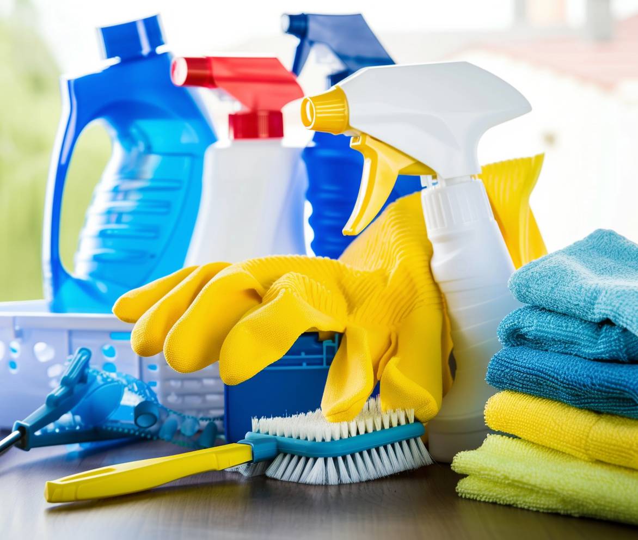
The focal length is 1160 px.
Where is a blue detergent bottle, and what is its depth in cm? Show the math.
Pixel: (132, 173)
Edges: (101, 311), (155, 18)
Size in the image = √((155 - 101)² + (311 - 18)²) = 298 px
Actual size ≈ 24.3 cm
Depth = focal length · actual size / size in the image = 1160 · 24.3 / 298 = 94.6 cm
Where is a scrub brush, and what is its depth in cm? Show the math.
Pixel: (274, 455)
Edges: (44, 490), (424, 429)
Size in the image = √((424 - 44)² + (490 - 429)²) = 385 px
Actual size ≈ 23.7 cm
Depth = focal length · actual size / size in the image = 1160 · 23.7 / 385 = 71.4 cm
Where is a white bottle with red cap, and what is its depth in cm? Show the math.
Pixel: (248, 164)
Edges: (244, 59), (250, 258)
Size in the image = √((250 - 244)² + (258 - 59)²) = 199 px
Actual size ≈ 15.4 cm
Depth = focal length · actual size / size in the image = 1160 · 15.4 / 199 = 89.8 cm
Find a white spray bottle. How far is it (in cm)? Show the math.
Pixel: (451, 202)
Edges: (406, 65), (483, 439)
Size in the image = √((483 - 406)² + (439 - 65)²) = 382 px
Actual size ≈ 25.2 cm
Depth = focal length · actual size / size in the image = 1160 · 25.2 / 382 = 76.5 cm
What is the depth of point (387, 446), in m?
0.737
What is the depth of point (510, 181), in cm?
84.1
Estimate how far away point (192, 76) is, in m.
0.874
